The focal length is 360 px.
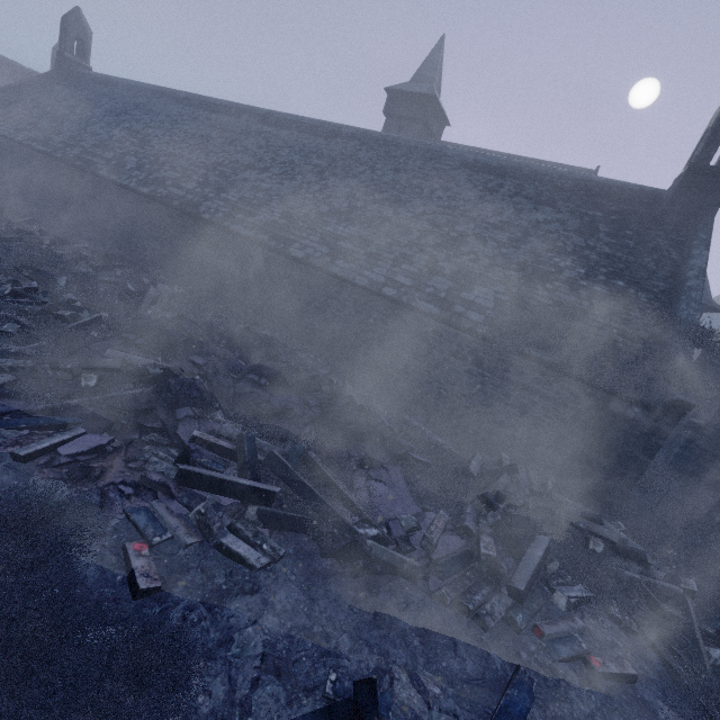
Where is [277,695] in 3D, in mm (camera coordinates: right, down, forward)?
(-747, 3035, 3254)

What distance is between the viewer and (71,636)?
2.95 metres

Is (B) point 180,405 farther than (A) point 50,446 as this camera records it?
Yes

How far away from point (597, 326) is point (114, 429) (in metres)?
10.9

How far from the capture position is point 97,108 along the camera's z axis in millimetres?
22703

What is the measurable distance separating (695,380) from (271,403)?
893 centimetres

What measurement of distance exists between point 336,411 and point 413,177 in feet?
37.5

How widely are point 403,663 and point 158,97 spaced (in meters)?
31.3

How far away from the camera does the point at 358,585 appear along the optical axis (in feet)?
15.3

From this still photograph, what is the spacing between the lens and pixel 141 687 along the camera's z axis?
297 centimetres

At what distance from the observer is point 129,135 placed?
1980 cm

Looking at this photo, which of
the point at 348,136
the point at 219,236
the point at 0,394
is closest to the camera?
the point at 0,394

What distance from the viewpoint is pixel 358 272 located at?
11.5 m

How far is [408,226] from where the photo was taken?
41.5 ft

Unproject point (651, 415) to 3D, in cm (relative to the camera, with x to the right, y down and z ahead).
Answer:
(647, 123, 797)

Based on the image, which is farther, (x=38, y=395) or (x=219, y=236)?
(x=219, y=236)

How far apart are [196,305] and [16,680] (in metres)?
10.2

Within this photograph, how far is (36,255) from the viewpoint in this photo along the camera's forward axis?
1147 cm

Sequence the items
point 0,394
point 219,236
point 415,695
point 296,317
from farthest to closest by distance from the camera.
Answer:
point 219,236
point 296,317
point 0,394
point 415,695

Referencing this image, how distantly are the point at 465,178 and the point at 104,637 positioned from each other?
16009 mm

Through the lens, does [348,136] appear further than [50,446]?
Yes

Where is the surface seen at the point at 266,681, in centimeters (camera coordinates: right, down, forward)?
(-87, 297, 333)

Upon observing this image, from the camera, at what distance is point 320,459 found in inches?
232
